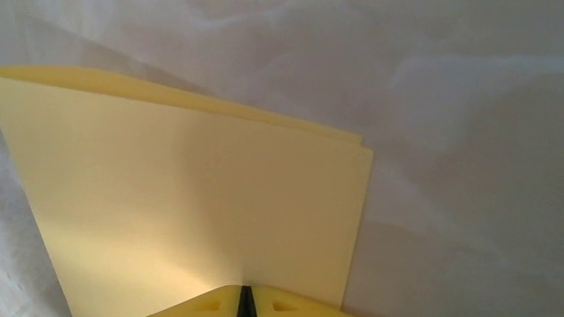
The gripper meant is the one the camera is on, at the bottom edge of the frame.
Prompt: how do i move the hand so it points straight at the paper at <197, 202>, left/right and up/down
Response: Translate 0.5 inches left and 1.0 inches up.

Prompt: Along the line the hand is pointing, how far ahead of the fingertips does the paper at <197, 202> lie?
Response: Approx. 0.2 inches.

